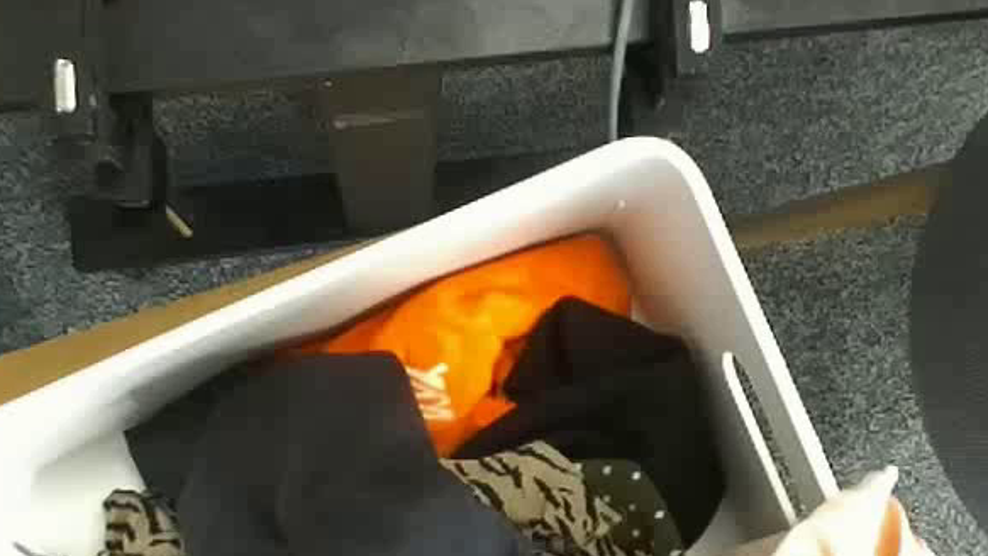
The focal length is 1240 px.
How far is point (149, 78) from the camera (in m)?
0.48
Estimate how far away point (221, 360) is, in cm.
55.2
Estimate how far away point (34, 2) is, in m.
0.47
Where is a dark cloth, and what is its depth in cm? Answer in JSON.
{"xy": [602, 387], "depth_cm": 56.6}
